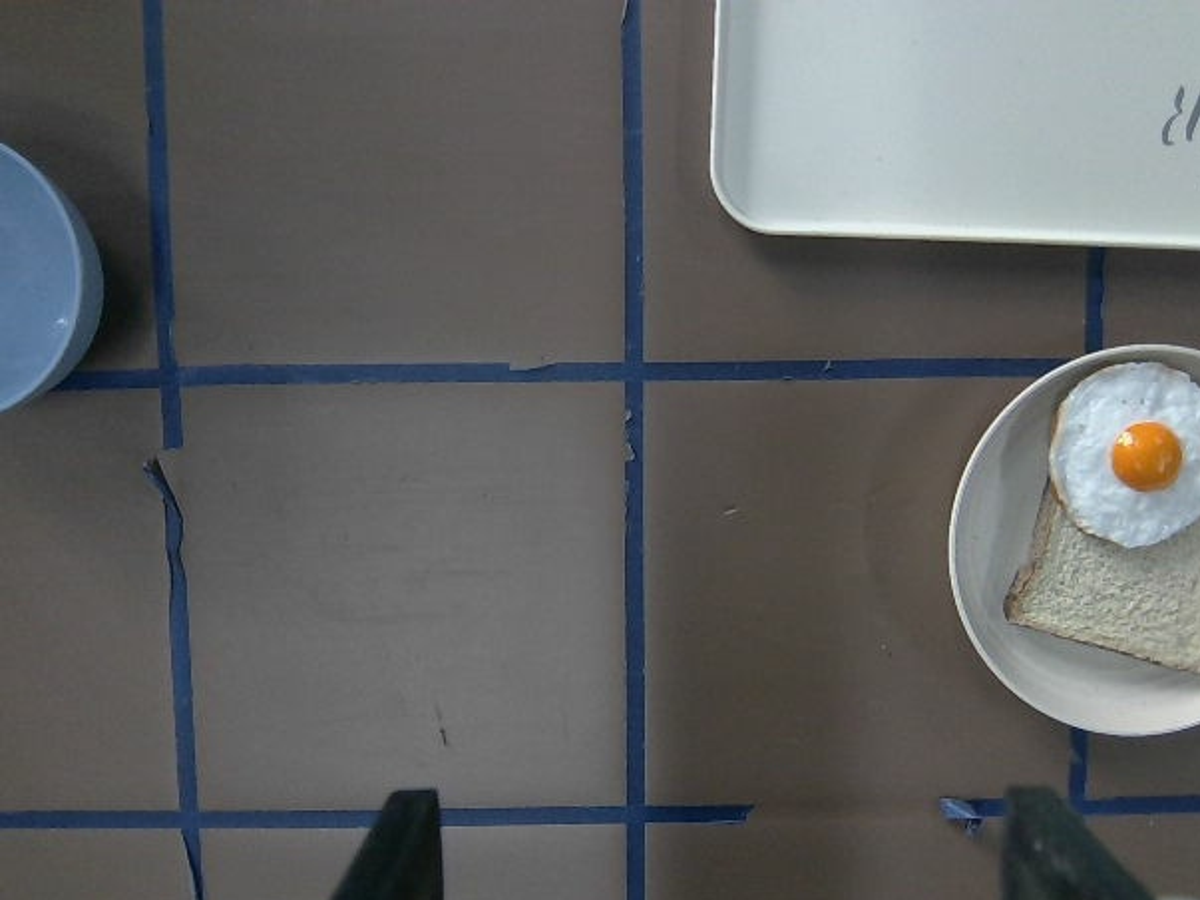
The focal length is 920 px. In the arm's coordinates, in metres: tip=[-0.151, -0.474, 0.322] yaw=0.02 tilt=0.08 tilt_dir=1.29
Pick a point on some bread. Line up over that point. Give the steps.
Bread: pixel (1151, 602)
Where the gripper would land: (657, 566)
Error right in the image ≈ 0.252 m
Error up in the image ≈ -0.022 m
Image right, in the arm's axes = (cos(yaw), sin(yaw)) = (cos(0.02), sin(0.02)) = (1.000, 0.020)
Image up, in the arm's axes = (-sin(yaw), cos(yaw)) = (-0.020, 1.000)
Move = error right × image right + error up × image up = 0.252 × (1.000, 0.020) + (-0.022) × (-0.020, 1.000) = (0.252, -0.017) m
Target = tip + move = (-0.151, -0.474) + (0.252, -0.017) = (0.101, -0.491) m
Distance to move = √(0.252² + (-0.017)²) = 0.253 m
Lined up before moving (within 0.02 m)? 0.253 ≥ 0.02, so no
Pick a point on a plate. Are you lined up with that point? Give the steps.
Plate: pixel (1095, 687)
Where the gripper would land: (657, 566)
Error right in the image ≈ 0.227 m
Error up in the image ≈ -0.068 m
Image right, in the arm's axes = (cos(yaw), sin(yaw)) = (cos(0.02), sin(0.02)) = (1.000, 0.020)
Image up, in the arm's axes = (-sin(yaw), cos(yaw)) = (-0.020, 1.000)
Move = error right × image right + error up × image up = 0.227 × (1.000, 0.020) + (-0.068) × (-0.020, 1.000) = (0.228, -0.063) m
Target = tip + move = (-0.151, -0.474) + (0.228, -0.063) = (0.077, -0.537) m
Distance to move = √(0.228² + (-0.063)²) = 0.237 m
Lined up (within 0.02 m)? 0.237 ≥ 0.02, so no
